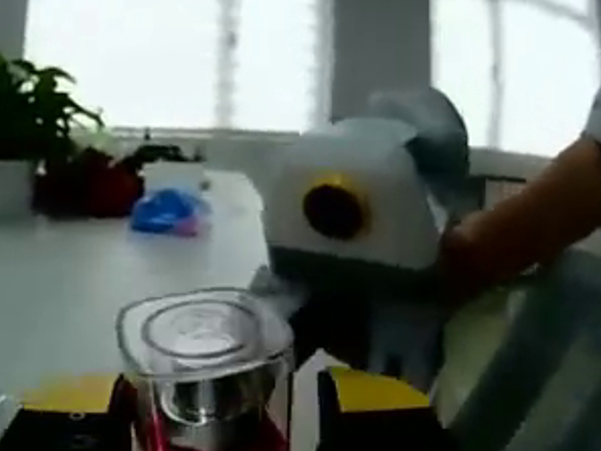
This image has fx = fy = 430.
From the camera, how far is pixel (535, 340)?

around 9.7 in

Estimate, in the real 3D scene, the distance from the potted plant at (9, 120) to pixel (425, 45).

around 84.8 in

How far off is pixel (438, 346) from whoever took this picture?

around 6.5 in

how far away is pixel (150, 168) from pixel (146, 63)

around 59.6 in

